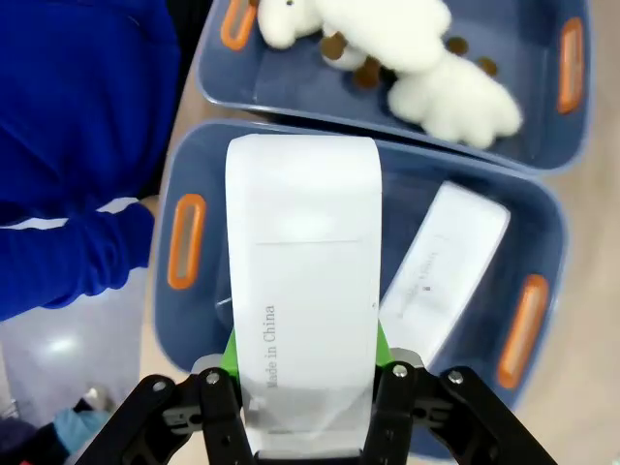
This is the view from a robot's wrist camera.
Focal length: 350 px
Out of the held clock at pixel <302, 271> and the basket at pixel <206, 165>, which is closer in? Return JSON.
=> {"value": "held clock"}
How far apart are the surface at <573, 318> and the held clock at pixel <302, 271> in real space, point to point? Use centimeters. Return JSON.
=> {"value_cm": 28.6}
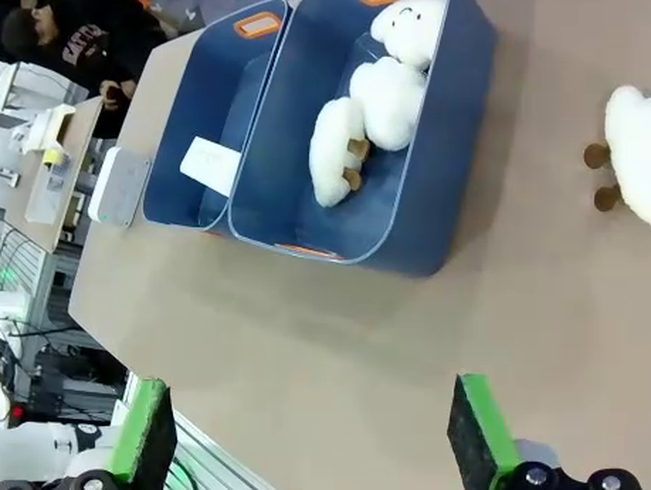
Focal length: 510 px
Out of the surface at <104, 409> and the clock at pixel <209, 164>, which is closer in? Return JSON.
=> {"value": "clock at pixel <209, 164>"}
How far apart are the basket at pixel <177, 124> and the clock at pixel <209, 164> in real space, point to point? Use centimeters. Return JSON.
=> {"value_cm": 13.3}
